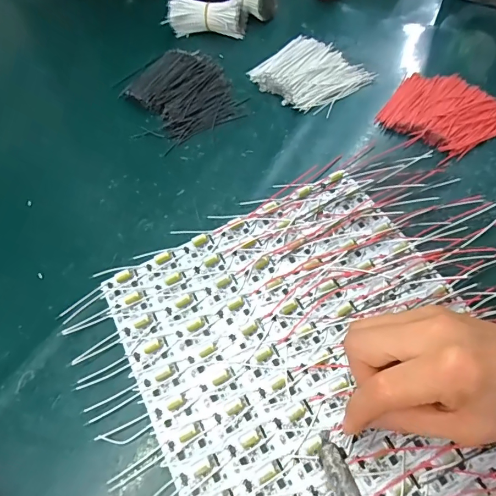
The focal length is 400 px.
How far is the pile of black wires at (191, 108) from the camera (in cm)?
43.8
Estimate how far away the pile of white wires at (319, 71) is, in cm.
44.4
